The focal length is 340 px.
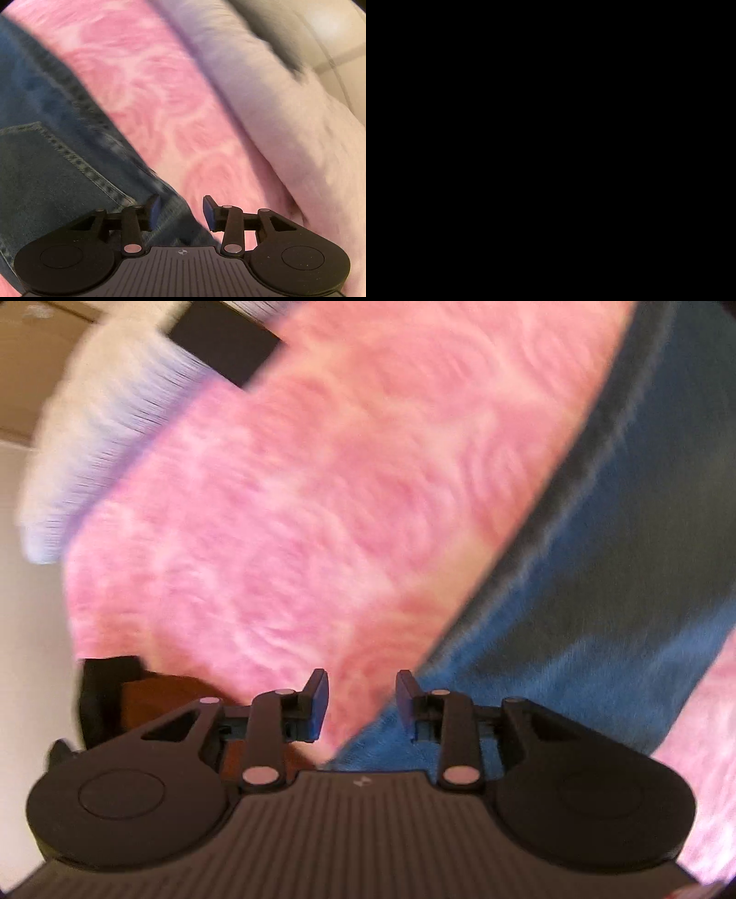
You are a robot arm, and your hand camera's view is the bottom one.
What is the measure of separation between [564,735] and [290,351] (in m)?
0.393

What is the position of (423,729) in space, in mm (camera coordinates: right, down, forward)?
(18, 40, 102)

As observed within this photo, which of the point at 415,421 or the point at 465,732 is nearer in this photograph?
the point at 465,732

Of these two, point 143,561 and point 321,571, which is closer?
point 321,571

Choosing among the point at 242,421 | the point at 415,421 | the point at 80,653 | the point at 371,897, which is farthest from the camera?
the point at 80,653

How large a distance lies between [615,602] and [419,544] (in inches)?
5.16

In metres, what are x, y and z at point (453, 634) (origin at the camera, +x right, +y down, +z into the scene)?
(0.053, 0.019, 0.206)

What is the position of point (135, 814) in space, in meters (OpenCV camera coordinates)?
(-0.041, 0.038, 0.042)

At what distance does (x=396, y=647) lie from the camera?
0.732ft

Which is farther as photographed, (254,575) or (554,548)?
(254,575)

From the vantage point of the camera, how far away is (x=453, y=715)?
88mm

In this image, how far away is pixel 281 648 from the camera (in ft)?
0.866

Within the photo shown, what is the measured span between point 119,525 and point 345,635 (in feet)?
1.351

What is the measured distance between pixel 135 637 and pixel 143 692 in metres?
0.112

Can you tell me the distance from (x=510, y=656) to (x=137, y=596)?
0.419 meters

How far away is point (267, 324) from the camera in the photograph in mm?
286

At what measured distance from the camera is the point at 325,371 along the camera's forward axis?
0.265 meters

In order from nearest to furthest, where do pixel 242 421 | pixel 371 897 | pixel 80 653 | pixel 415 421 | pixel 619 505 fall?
pixel 371 897, pixel 619 505, pixel 415 421, pixel 242 421, pixel 80 653

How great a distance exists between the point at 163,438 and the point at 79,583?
0.316m

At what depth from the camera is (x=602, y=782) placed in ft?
0.165

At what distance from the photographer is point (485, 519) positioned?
202 mm

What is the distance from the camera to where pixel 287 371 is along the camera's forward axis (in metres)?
0.286

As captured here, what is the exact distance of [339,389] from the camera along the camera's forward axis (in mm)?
257
